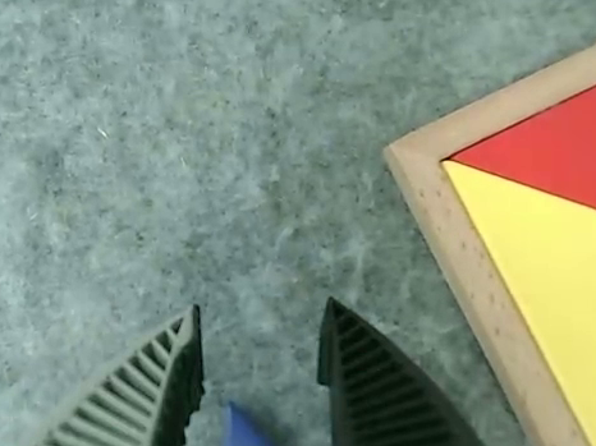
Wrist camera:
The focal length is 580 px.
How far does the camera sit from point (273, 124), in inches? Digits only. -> 6
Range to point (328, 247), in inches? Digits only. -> 6
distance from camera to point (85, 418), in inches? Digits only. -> 4
